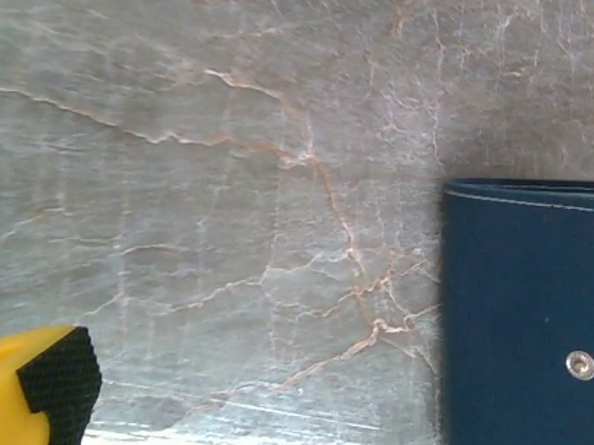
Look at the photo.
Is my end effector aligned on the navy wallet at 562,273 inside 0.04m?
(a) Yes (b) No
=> (b)
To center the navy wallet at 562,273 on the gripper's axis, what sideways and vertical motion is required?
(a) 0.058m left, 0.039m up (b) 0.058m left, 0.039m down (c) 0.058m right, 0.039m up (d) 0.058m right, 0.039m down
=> (d)
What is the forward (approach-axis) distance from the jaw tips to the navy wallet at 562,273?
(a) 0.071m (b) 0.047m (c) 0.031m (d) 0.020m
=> (a)
